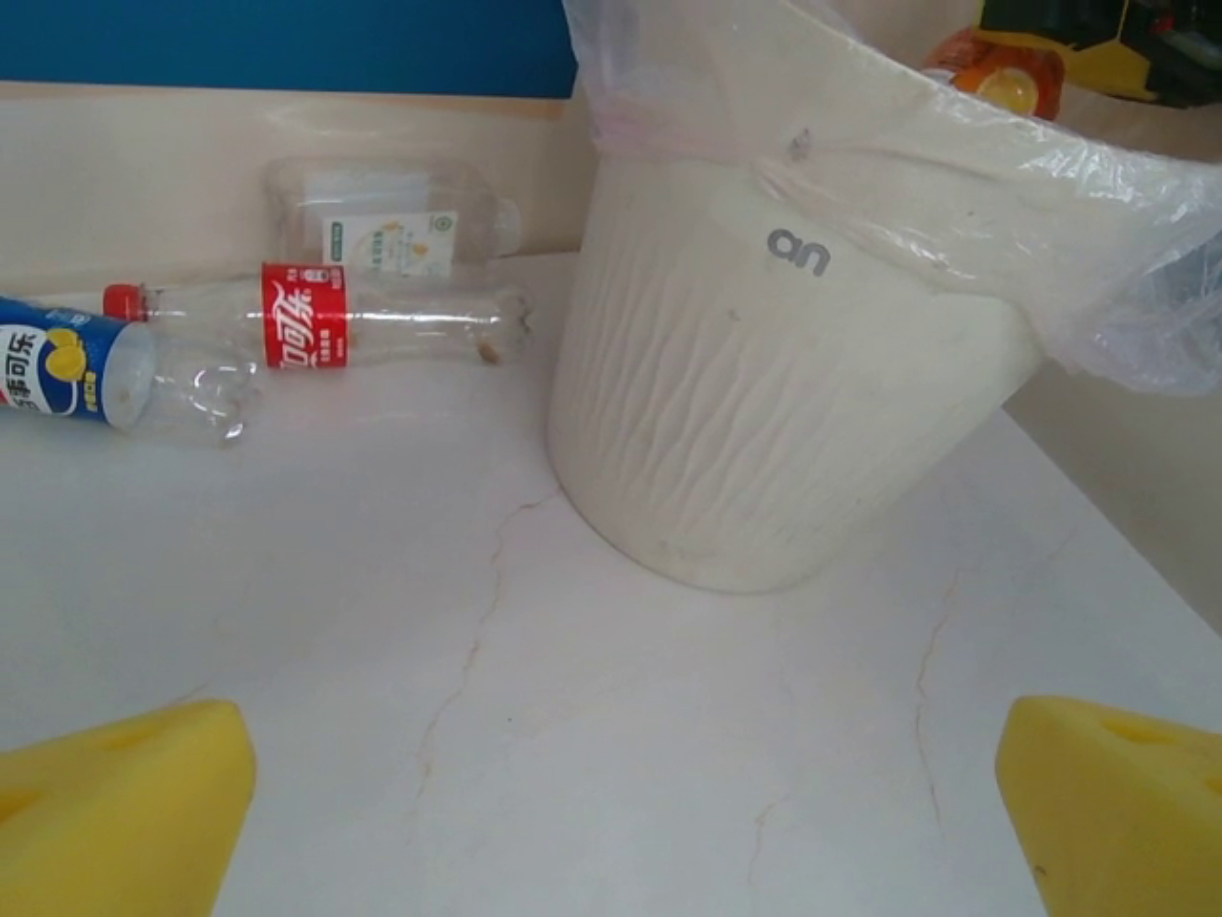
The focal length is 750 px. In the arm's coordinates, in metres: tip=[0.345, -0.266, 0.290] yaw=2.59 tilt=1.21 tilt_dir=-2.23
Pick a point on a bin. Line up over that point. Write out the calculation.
Bin: at (764, 421)
Going straight down, the gripper lands: below the picture
Error right in the picture ≈ 0.098 m
Error up in the picture ≈ 0.197 m
Picture right, in the arm's axes = (cos(yaw), sin(yaw)) = (cos(2.59), sin(2.59)) = (-0.852, 0.524)
Picture up, in the arm's axes = (-sin(yaw), cos(yaw)) = (-0.524, -0.852)
Move = error right * picture right + error up * picture up = 0.098 * (-0.852, 0.524) + 0.197 * (-0.524, -0.852) = (-0.187, -0.116) m
Target = tip + move = (0.345, -0.266) + (-0.187, -0.116) = (0.158, -0.382) m
Length of the move = sqrt((-0.187)^2 + (-0.116)^2) = 0.220 m
Already lined up (within 0.02 m)? 0.220 >= 0.02, so no
